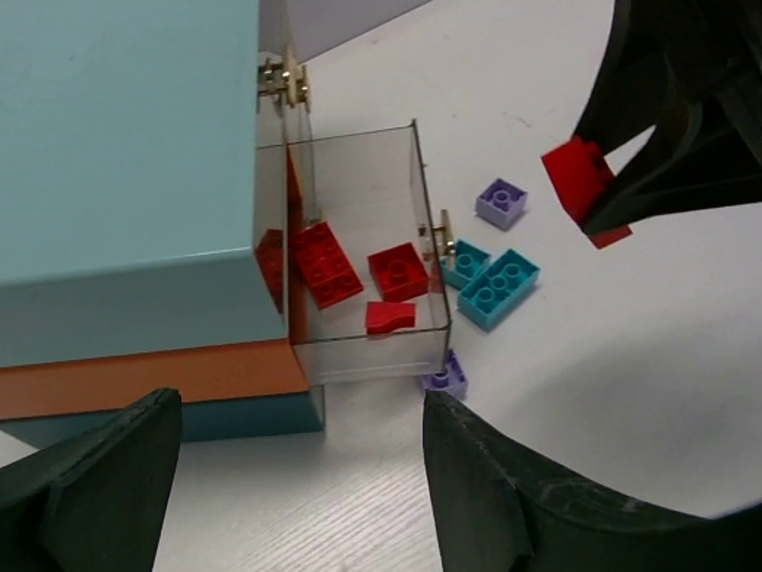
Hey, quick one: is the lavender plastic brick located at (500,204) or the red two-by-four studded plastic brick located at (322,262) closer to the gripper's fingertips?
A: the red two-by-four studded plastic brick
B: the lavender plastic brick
A
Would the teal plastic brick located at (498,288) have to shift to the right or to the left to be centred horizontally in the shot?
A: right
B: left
B
